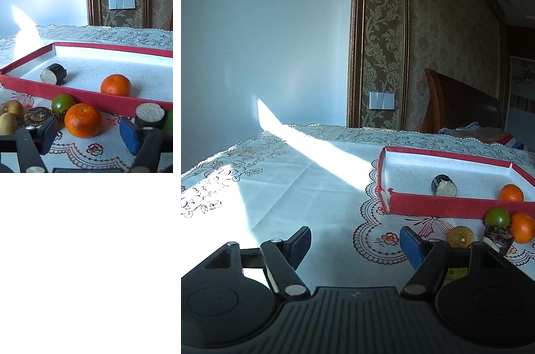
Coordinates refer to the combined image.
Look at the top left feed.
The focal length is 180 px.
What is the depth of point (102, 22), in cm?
101.0
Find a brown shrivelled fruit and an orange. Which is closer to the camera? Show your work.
Brown shrivelled fruit: at (36, 115), depth ≈ 20.8 cm
Orange: at (116, 84), depth ≈ 23.9 cm
Depths: 20.8 < 23.9
Closer: brown shrivelled fruit
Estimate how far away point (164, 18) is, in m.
1.176
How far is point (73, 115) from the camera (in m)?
0.193
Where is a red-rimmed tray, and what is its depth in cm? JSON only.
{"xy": [69, 92], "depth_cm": 24.2}
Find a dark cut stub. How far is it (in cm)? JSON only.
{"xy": [53, 74], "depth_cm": 29.4}
